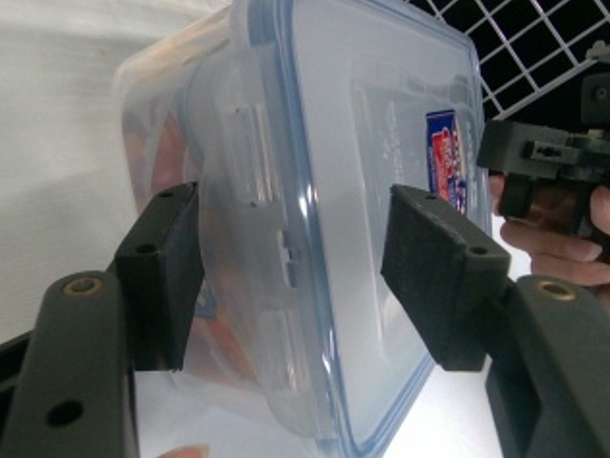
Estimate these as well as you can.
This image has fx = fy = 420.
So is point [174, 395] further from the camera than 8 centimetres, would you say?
Yes
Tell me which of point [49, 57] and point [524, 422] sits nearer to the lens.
Point [524, 422]
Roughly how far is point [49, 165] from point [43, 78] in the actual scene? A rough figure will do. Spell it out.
Three centimetres
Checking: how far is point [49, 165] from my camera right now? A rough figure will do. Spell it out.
Thirteen centimetres
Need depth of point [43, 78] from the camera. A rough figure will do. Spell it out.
Fourteen centimetres
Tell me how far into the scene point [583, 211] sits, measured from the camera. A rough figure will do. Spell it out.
Twenty-five centimetres
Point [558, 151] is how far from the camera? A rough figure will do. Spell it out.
Twenty-two centimetres
